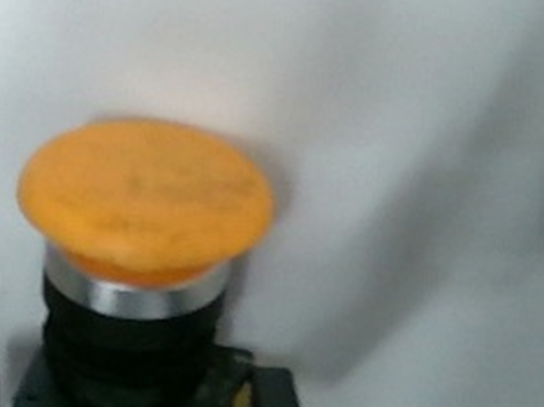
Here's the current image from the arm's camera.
need width of the orange cap at (149, 202)
Answer in a sentence.
Answer:
Width-wise, the orange cap at (149, 202) comes in at 3.7 centimetres.
Could you estimate how far the orange cap at (149, 202) is from the camera? Answer in a sentence.
Answer:
Judging by eye, the orange cap at (149, 202) is 13.3 centimetres from the camera.
